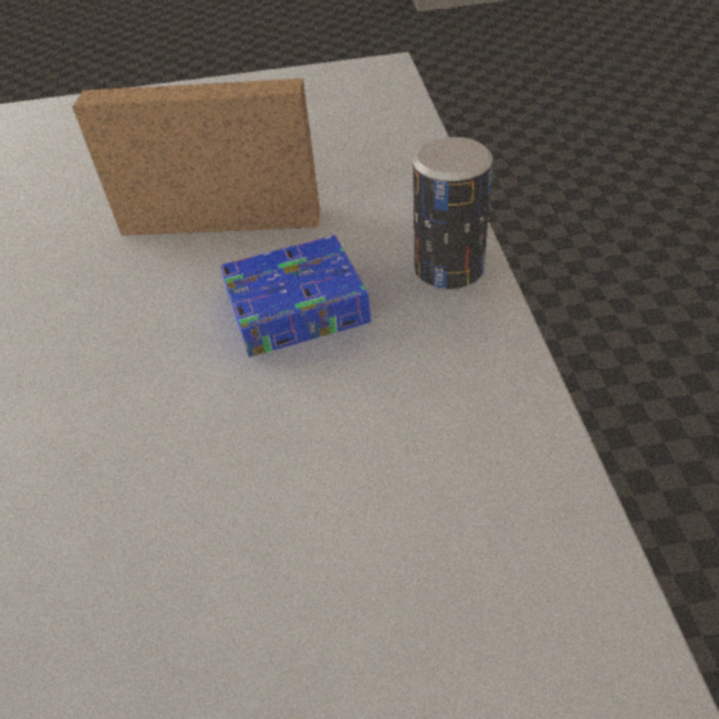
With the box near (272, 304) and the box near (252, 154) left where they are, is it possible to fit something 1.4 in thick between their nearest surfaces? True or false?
true
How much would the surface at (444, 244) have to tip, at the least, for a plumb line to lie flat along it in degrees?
0°
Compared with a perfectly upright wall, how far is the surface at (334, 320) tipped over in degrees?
0°
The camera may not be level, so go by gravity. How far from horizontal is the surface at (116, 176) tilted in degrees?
90°
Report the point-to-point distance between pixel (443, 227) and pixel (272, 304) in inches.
6.3 in
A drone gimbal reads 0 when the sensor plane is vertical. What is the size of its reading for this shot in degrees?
46°
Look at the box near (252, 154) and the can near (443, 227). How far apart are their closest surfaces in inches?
4.7 in
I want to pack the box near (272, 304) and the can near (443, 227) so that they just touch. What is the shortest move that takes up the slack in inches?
2.4 in
